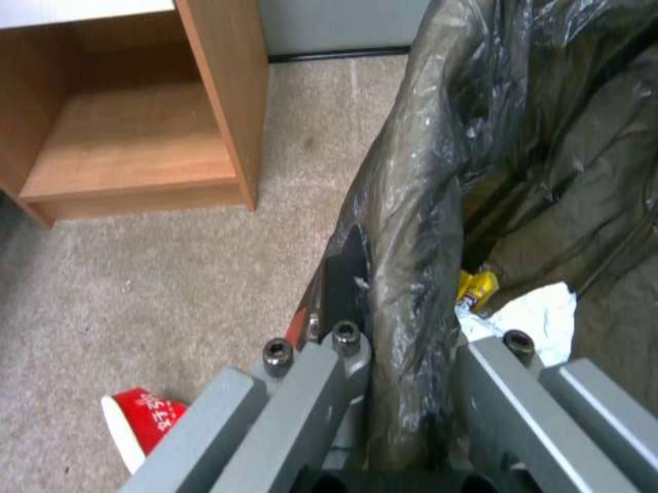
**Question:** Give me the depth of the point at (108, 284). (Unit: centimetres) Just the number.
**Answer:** 54.9

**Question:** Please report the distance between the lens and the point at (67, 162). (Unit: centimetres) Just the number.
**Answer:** 57.3

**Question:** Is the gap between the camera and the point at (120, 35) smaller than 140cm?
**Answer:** yes

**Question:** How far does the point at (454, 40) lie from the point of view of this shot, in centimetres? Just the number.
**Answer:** 12.9

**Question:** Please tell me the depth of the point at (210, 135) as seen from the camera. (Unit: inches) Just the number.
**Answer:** 22.5

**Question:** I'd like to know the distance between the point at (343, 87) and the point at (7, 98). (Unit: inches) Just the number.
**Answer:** 22.8

